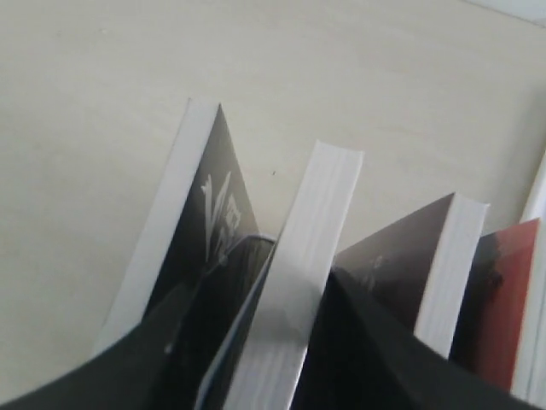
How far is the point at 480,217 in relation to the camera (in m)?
0.132

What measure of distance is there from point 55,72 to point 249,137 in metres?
0.194

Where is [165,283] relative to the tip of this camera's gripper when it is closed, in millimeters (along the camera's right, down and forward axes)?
(-32, -3, 10)

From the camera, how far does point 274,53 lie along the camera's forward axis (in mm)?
407

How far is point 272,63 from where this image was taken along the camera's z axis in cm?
40.3

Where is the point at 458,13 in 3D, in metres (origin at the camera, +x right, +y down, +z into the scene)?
(0.187, -0.175, 0.426)

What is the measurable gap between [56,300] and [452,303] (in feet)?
0.996

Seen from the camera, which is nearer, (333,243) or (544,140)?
(333,243)

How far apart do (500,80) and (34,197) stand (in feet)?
1.410

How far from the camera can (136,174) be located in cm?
36.3

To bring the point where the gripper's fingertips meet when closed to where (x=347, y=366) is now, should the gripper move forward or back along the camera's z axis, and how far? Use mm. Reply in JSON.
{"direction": "back", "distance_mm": 25}

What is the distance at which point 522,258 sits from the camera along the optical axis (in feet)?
0.451

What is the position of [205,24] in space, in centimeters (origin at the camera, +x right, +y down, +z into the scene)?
(-6.5, -16.1, 41.7)

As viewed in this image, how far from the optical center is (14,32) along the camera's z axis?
410mm

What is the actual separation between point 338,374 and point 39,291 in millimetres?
300

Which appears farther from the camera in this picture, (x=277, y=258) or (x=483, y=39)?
(x=483, y=39)

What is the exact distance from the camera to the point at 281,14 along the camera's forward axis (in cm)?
42.3

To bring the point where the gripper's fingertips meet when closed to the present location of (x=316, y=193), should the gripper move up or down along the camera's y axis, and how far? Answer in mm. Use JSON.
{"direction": "up", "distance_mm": 30}

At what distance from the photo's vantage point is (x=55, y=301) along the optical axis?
0.326 metres

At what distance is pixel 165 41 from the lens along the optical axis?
0.410m

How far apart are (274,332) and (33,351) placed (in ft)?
0.926

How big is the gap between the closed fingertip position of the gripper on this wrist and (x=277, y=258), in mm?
13

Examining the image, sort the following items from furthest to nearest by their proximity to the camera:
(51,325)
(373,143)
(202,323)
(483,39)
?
(483,39) → (373,143) → (51,325) → (202,323)

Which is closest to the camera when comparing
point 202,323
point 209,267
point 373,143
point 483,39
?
point 202,323

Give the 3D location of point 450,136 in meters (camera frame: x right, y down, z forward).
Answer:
(0.161, -0.046, 0.379)

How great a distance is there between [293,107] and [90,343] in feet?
0.840
